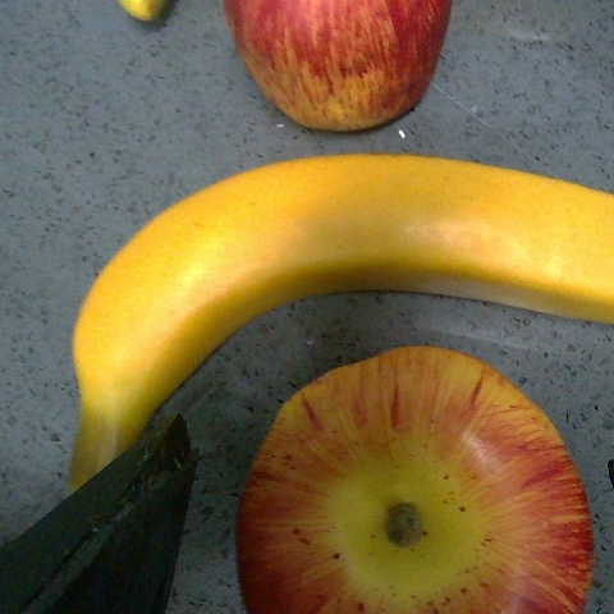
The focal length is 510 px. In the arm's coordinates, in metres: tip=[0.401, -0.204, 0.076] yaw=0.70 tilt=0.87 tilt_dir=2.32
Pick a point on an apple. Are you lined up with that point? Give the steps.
Apple: pixel (415, 489)
Going straight down, the gripper lands at: (392, 422)
Offset right in the image ~ 0.003 m
Offset up in the image ~ -0.013 m
Image right, in the arm's axes = (cos(yaw), sin(yaw)) = (cos(0.70), sin(0.70)) = (0.765, 0.644)
Image up, in the arm's axes = (-sin(yaw), cos(yaw)) = (-0.644, 0.765)
Move = offset right * image right + offset up * image up = 0.003 * (0.765, 0.644) + (-0.013) * (-0.644, 0.765) = (0.011, -0.008) m
Target = tip + move = (0.401, -0.204) + (0.011, -0.008) = (0.412, -0.212) m
Distance to move = sqrt(0.011**2 + (-0.008)**2) = 0.014 m
Lined up (within 0.02 m)? 0.014 < 0.02, so yes
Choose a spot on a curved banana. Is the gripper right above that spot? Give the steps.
Curved banana: pixel (280, 233)
Going straight down, the gripper lands at: (392, 422)
Offset right in the image ~ -0.029 m
Offset up in the image ~ 0.053 m
Image right, in the arm's axes = (cos(yaw), sin(yaw)) = (cos(0.70), sin(0.70)) = (0.765, 0.644)
Image up, in the arm's axes = (-sin(yaw), cos(yaw)) = (-0.644, 0.765)
Move = offset right * image right + offset up * image up = -0.029 * (0.765, 0.644) + 0.053 * (-0.644, 0.765) = (-0.056, 0.022) m
Target = tip + move = (0.401, -0.204) + (-0.056, 0.022) = (0.345, -0.182) m
Distance to move = sqrt((-0.056)**2 + 0.022**2) = 0.060 m
Lined up (within 0.02 m)? 0.060 >= 0.02, so no
